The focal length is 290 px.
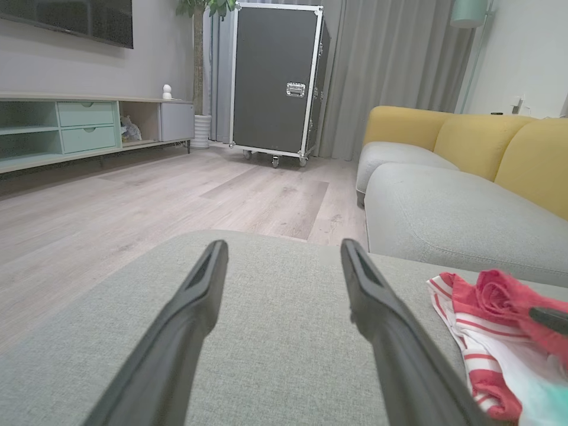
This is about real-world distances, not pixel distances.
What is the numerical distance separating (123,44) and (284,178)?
1.589 m

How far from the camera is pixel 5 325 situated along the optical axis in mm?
665

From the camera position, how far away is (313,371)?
0.741ft

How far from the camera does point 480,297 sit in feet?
0.888

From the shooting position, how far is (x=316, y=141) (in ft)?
11.693

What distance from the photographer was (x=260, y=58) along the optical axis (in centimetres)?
244.1

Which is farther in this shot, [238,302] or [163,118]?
[163,118]

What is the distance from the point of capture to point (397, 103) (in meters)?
3.314

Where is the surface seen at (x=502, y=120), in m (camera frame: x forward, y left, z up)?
(1.586, -1.201, 0.512)

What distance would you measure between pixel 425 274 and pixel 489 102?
2701 mm

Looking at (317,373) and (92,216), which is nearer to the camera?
(317,373)

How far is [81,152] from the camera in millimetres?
1733

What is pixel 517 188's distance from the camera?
1.266 metres

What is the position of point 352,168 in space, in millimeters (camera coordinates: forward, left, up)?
(3096, -722, 466)

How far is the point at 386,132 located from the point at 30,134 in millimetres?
2626

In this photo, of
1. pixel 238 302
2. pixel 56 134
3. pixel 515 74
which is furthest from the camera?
pixel 515 74

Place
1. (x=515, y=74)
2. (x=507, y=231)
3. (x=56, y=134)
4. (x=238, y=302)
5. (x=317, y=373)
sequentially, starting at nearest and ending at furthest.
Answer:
(x=317, y=373) → (x=238, y=302) → (x=507, y=231) → (x=56, y=134) → (x=515, y=74)

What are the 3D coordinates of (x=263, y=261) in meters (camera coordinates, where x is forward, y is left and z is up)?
(0.395, 0.028, -0.066)

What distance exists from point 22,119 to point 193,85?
6.551 feet

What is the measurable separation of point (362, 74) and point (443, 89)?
0.896m

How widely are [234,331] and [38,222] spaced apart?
1377mm

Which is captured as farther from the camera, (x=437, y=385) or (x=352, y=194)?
(x=352, y=194)

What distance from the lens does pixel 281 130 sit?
259.3 cm
